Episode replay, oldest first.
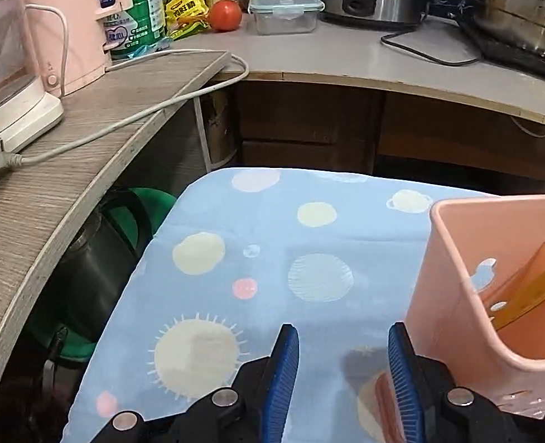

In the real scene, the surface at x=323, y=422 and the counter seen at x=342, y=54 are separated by 529 mm, point to point.
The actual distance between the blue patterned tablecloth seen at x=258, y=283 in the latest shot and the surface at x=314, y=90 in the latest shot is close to 439 mm.
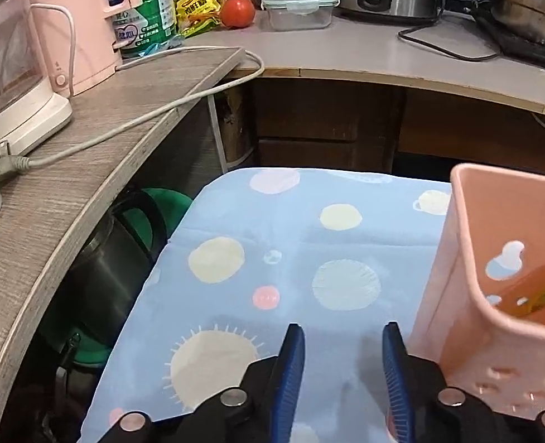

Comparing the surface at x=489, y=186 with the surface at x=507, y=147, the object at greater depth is the surface at x=507, y=147.
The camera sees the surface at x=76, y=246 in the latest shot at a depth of 225 mm.
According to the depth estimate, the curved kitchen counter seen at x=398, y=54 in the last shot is 477 mm from the camera.
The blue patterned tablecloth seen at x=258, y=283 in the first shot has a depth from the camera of 256 mm.
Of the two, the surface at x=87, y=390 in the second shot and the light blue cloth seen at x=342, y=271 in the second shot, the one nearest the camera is the light blue cloth seen at x=342, y=271 in the second shot.
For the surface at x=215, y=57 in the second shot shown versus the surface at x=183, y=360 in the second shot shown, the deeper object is the surface at x=215, y=57 in the second shot shown.
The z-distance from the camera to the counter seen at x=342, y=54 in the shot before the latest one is 516 mm.
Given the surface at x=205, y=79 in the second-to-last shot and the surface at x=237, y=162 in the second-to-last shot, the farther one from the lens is the surface at x=237, y=162 in the second-to-last shot.
